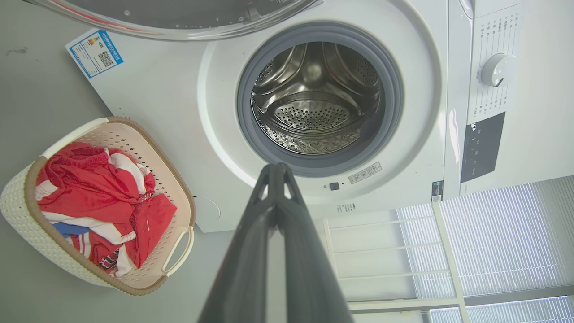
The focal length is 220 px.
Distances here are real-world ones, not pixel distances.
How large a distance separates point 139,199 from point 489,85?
2.432 feet

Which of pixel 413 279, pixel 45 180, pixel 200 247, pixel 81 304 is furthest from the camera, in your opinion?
pixel 413 279

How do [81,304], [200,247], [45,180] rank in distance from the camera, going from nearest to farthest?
[45,180], [81,304], [200,247]

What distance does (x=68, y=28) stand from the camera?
470 mm

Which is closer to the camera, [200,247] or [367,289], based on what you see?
[200,247]

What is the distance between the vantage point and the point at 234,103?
0.48 meters

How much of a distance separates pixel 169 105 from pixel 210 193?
25.6cm

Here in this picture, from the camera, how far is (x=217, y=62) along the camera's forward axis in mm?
434

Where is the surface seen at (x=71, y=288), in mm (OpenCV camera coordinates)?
(-400, 252, 388)

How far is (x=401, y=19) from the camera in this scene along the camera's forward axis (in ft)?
1.17

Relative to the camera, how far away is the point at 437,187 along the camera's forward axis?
509 millimetres

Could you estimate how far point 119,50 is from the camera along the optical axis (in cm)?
42.7

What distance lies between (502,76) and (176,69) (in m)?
0.60

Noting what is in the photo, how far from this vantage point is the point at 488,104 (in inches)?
16.08

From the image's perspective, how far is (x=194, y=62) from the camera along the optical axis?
421 mm

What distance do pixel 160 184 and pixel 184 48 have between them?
31.4 centimetres

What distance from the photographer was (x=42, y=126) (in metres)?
0.40

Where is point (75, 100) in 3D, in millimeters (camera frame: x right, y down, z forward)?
(-459, -119, 463)

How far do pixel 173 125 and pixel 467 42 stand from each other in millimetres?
597

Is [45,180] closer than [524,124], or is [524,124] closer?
[45,180]

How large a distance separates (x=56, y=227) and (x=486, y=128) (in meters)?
0.80

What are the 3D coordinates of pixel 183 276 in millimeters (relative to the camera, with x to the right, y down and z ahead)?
(-300, 359, 637)

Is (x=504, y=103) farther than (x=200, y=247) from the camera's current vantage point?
No
